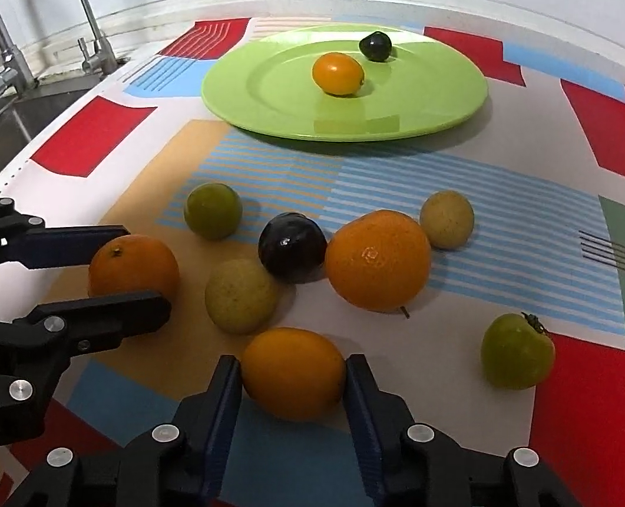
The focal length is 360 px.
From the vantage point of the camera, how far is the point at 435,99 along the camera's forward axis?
9.03 inches

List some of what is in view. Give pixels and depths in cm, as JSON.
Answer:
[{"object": "small orange", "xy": [294, 372], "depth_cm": 10.2}]

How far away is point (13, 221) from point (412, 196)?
0.194 m

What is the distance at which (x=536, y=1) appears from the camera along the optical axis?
260 mm

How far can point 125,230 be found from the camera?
0.503ft

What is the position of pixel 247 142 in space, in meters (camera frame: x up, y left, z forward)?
(0.072, 0.042, 0.225)

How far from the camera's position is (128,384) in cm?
12.9

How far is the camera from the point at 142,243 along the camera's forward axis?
0.136m

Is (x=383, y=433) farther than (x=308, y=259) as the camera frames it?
No

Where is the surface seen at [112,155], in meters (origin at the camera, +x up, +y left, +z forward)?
(0.076, 0.149, 0.236)

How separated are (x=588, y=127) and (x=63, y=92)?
65.6 cm

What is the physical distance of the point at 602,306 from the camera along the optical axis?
0.134 m

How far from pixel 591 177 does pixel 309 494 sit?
0.821ft

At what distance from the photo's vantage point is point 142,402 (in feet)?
0.408

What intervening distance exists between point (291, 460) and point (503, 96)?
0.302 m

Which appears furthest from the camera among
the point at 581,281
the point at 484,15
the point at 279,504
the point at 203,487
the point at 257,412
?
the point at 484,15

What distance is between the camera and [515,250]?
6.25 inches

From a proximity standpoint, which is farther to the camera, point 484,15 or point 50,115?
point 50,115
